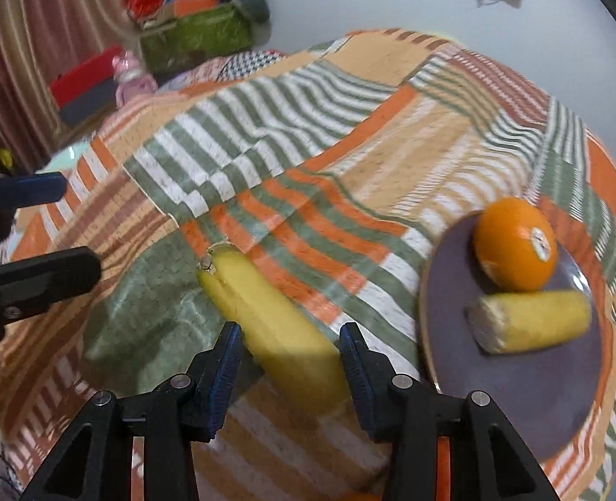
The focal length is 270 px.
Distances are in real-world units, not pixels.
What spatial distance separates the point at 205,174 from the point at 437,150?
21.6 centimetres

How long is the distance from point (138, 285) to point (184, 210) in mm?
57

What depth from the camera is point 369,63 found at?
11.82 inches

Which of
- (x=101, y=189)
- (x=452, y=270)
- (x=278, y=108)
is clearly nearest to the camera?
(x=452, y=270)

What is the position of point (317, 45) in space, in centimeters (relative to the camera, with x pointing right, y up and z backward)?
(2.1, 31.1, -32.5)

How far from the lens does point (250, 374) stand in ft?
0.431

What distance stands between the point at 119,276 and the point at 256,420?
4.61 inches

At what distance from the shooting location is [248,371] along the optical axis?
13.2cm

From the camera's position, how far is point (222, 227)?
0.178m

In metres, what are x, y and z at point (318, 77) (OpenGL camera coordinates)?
(0.017, 0.213, -0.286)

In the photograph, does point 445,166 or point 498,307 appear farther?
point 445,166

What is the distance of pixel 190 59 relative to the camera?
76.0cm

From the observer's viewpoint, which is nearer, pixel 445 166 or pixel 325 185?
pixel 325 185

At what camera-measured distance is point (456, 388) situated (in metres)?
0.119

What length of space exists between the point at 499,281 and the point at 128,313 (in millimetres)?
228

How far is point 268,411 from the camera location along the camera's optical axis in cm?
11.9

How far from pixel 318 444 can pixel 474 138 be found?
1.050 feet

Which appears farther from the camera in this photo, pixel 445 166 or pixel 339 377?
pixel 445 166

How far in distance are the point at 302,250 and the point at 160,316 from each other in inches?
3.89

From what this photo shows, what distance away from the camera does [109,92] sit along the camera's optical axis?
566 millimetres

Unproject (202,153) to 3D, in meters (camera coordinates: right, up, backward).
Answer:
(-0.088, 0.084, -0.209)

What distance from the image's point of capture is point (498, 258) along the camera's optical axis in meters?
0.141

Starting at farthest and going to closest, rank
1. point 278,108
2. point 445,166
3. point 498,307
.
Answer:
point 278,108
point 445,166
point 498,307
